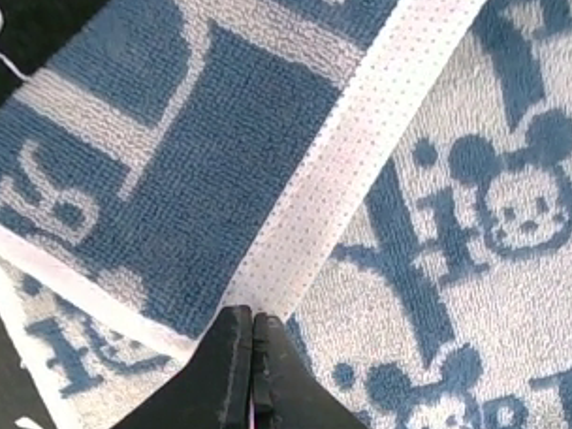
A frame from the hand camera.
Q: Figure out whether the surface at 70,239 or the surface at 294,335 is nearer the camera.
a) the surface at 70,239
b) the surface at 294,335
A: a) the surface at 70,239
Q: Tell me whether the surface at 93,388 is closer to the camera than the surface at 230,247.
a) Yes
b) No
A: b) No
Q: How far is the surface at 63,87 from me, looking through this camera?
a) 17.5 centimetres
b) 10.3 centimetres
A: a) 17.5 centimetres
Q: Let me check the distance from the surface at 63,87 to the surface at 230,247.
a) 3.7 centimetres
b) 5.7 centimetres
A: b) 5.7 centimetres
Q: 40 centimetres: is the surface at 561,183 farther than that from the camera?
a) No
b) Yes
A: a) No
